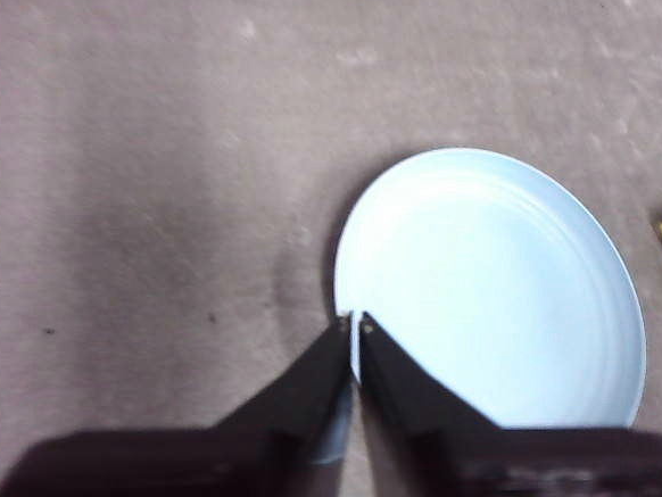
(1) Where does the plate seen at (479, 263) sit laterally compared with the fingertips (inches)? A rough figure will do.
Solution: right 3 in
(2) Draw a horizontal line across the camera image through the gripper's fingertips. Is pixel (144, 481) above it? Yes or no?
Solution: no
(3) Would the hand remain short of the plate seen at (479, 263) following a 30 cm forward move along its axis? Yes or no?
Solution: no
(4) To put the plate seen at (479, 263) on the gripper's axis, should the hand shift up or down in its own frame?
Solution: down
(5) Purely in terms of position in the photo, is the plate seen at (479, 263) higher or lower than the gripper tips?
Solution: higher
